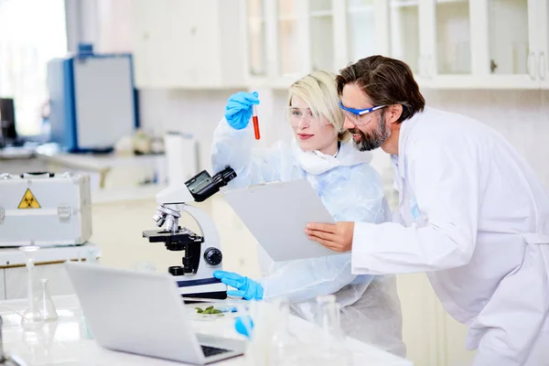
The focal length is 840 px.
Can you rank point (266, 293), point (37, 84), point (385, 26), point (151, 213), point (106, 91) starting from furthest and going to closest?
point (37, 84), point (106, 91), point (151, 213), point (385, 26), point (266, 293)

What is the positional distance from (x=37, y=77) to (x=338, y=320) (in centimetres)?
666

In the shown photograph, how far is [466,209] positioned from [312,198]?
417 mm

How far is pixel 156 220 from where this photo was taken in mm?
2369

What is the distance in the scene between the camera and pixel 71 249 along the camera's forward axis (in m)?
3.18

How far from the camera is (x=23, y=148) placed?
279 inches

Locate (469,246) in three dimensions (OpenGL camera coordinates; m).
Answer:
(0.48, -0.16, -2.07)

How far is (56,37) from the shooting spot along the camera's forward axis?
7.99m

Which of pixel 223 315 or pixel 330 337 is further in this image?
pixel 223 315

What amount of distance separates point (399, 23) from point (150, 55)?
257cm

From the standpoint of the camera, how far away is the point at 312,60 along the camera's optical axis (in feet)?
13.3

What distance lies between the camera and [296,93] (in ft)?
8.94

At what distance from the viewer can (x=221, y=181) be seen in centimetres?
263

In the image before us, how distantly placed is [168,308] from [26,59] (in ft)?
21.5

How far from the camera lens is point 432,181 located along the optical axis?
2.10 metres

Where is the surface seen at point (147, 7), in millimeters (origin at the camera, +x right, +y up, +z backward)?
(-834, 1154, -5555)

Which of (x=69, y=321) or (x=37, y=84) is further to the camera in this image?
(x=37, y=84)

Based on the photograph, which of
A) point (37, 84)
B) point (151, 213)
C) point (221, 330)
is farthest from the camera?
point (37, 84)

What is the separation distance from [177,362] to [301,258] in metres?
0.69

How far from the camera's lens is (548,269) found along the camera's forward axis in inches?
87.3

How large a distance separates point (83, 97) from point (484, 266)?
4.68 metres

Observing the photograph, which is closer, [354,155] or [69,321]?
[69,321]

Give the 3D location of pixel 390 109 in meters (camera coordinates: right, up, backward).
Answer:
(0.32, 0.20, -2.33)
